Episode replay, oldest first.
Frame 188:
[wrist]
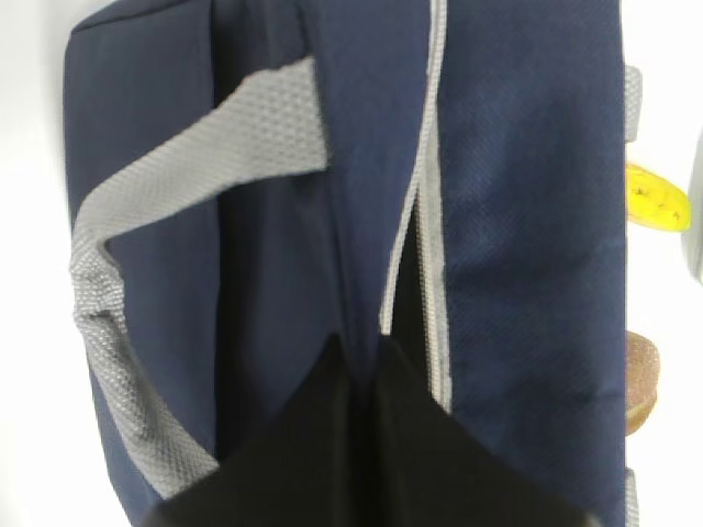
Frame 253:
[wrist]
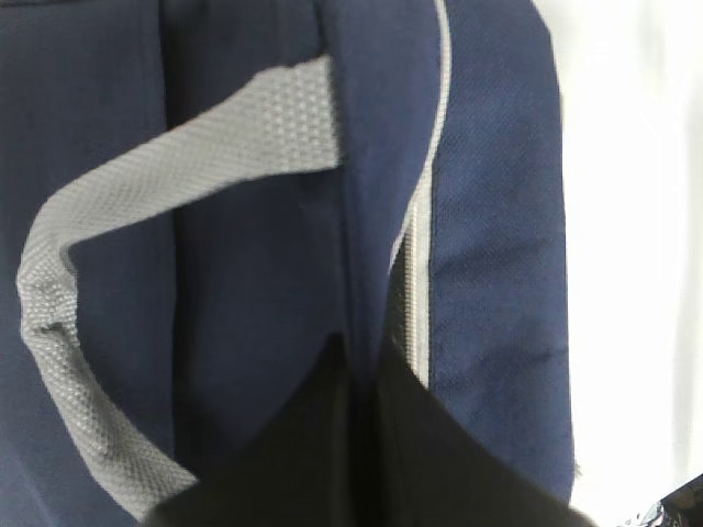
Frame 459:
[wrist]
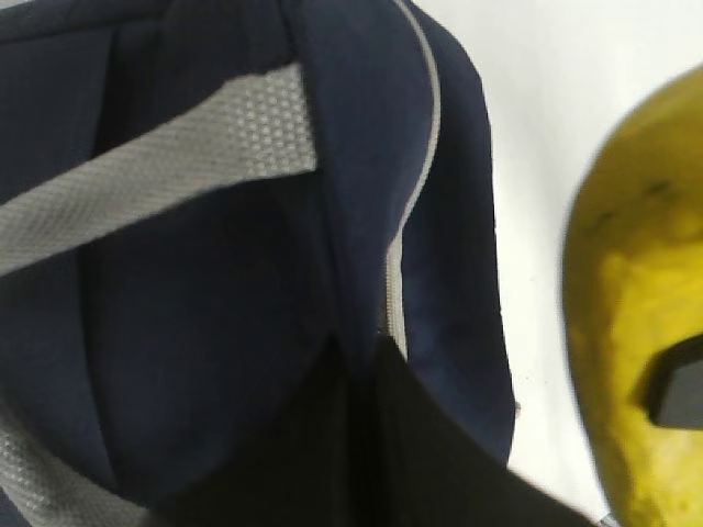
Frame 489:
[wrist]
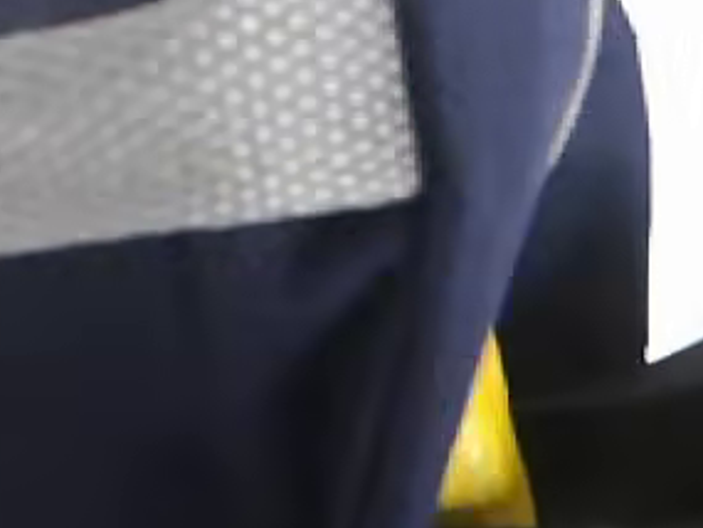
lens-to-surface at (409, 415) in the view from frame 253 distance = 84 mm
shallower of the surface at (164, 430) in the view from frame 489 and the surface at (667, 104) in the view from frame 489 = the surface at (164, 430) in the view from frame 489
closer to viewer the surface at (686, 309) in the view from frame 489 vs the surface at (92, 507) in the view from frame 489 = the surface at (92, 507) in the view from frame 489
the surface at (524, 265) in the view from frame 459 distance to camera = 473 mm
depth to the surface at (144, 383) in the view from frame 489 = 121 mm
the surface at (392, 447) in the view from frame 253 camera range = 75 mm
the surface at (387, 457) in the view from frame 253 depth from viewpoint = 74 mm
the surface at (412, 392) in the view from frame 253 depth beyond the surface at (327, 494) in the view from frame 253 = 30 mm
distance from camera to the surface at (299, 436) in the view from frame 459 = 76 mm
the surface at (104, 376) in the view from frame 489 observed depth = 121 mm
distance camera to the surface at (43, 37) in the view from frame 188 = 275 mm
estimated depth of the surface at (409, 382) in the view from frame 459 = 95 mm
